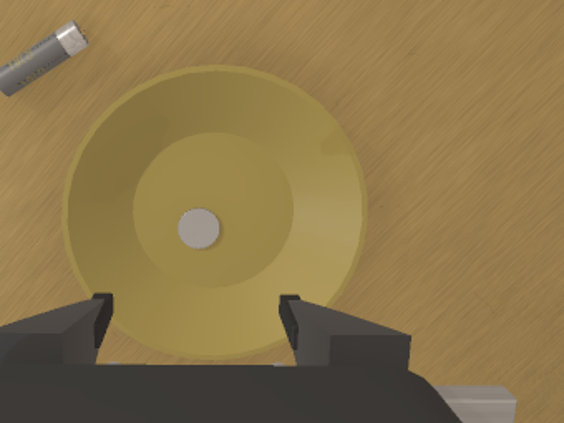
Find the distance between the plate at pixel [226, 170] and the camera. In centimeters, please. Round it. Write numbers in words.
Twenty-seven centimetres.
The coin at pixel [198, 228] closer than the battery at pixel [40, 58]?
No.
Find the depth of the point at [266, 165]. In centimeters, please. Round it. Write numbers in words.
Twenty-seven centimetres.
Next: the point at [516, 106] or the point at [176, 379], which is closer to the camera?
The point at [176, 379].
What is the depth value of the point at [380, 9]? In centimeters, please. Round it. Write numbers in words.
Twenty-seven centimetres.
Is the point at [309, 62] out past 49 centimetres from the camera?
No.
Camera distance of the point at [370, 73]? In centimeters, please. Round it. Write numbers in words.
Twenty-eight centimetres.
